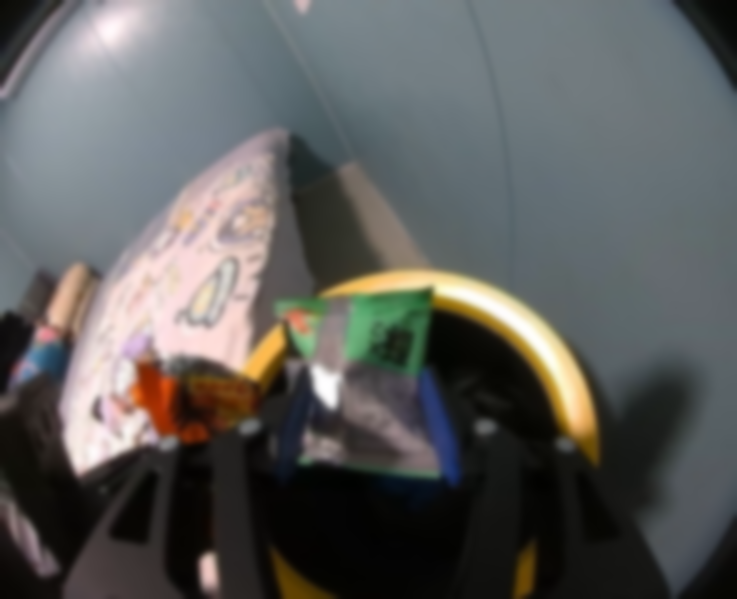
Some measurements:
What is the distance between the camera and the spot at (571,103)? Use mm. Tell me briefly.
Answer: Depth: 96 mm.
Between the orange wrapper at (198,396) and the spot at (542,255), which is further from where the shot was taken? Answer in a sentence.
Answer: My answer is the spot at (542,255).
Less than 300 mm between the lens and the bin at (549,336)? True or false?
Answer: true
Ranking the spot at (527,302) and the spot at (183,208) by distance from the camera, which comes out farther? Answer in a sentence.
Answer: It would be the spot at (183,208).
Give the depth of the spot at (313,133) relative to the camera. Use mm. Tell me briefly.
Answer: Somewhere near 1410 mm.
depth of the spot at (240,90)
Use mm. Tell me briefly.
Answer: Maybe 1089 mm.
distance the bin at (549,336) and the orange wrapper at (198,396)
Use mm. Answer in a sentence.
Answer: It's about 209 mm.
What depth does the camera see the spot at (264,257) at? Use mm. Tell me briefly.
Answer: 502 mm from the camera.
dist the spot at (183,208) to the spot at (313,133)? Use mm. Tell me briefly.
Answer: About 849 mm apart.
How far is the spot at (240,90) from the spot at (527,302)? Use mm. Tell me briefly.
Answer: Approximately 1623 mm.
